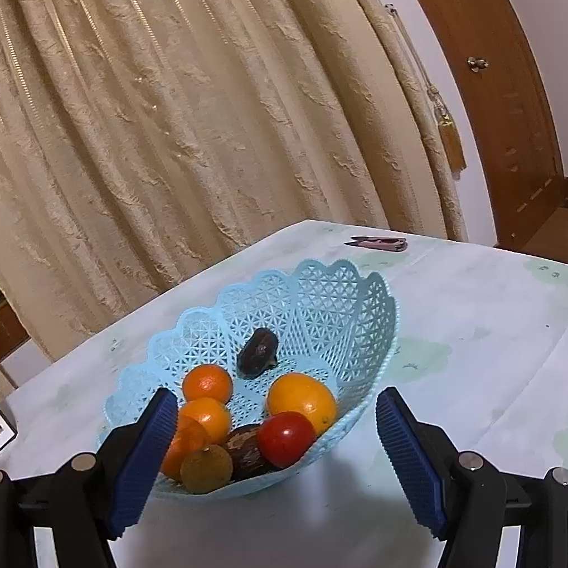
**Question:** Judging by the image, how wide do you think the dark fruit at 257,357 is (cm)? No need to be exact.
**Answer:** 3 cm

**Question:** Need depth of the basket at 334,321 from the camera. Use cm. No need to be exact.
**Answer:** 26 cm

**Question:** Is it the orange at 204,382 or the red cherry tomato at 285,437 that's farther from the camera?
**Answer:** The orange

